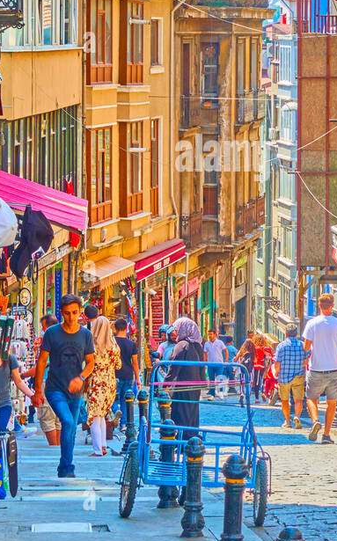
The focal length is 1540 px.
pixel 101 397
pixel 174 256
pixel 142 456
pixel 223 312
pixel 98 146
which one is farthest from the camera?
pixel 223 312

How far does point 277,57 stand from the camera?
78.7 metres

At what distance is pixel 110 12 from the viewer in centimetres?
3913

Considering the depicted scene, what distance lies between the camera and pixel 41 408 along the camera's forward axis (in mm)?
17227

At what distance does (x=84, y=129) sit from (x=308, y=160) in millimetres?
5877

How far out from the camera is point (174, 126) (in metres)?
47.6

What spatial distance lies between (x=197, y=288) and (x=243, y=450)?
40.2 m

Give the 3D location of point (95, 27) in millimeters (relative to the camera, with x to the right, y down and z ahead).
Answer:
(-1788, -5933, 37569)

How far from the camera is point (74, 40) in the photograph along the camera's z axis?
3439cm

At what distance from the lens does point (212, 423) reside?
2042 cm

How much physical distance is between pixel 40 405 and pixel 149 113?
87.4 ft

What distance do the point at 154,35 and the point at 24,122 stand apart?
1633cm

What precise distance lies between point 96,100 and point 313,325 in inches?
797

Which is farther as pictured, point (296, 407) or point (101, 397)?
point (296, 407)

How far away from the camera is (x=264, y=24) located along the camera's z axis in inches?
2369

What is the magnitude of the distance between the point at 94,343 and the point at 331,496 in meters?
2.87

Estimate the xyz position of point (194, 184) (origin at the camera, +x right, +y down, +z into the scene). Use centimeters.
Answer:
(83, -282, 5043)

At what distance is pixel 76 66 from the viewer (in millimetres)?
34480

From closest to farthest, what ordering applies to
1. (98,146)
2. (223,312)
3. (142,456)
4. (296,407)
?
(142,456), (296,407), (98,146), (223,312)

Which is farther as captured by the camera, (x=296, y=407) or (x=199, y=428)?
(x=296, y=407)

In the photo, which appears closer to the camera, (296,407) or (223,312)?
(296,407)

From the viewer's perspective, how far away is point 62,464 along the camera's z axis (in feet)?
46.6

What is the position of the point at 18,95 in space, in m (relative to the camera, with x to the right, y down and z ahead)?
(-2.71, -3.18, 27.99)
